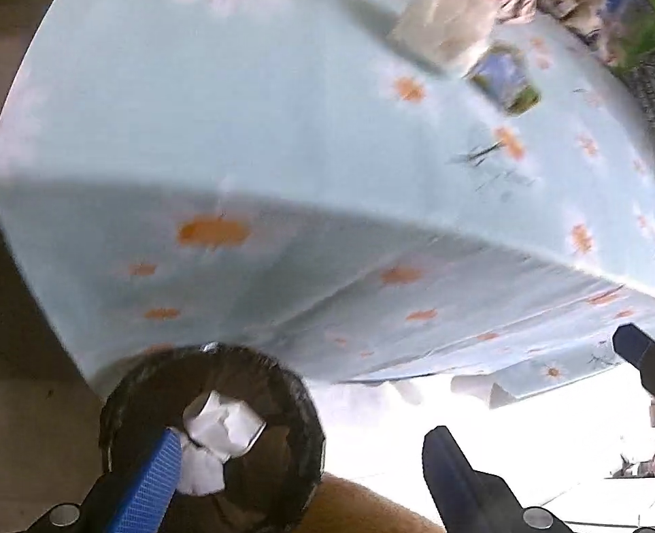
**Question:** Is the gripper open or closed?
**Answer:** It is open.

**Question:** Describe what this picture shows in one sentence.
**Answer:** A gripper is near a round, dark-lined bin with crumpled white paper in it, beside a table covered with a light blue floral cloth.

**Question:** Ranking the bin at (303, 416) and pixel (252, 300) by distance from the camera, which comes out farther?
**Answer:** bin at (303, 416)

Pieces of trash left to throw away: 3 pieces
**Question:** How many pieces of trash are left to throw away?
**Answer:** There are 3 pieces of trash left to throw away.

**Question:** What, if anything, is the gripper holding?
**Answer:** The gripper isn't holding anything.

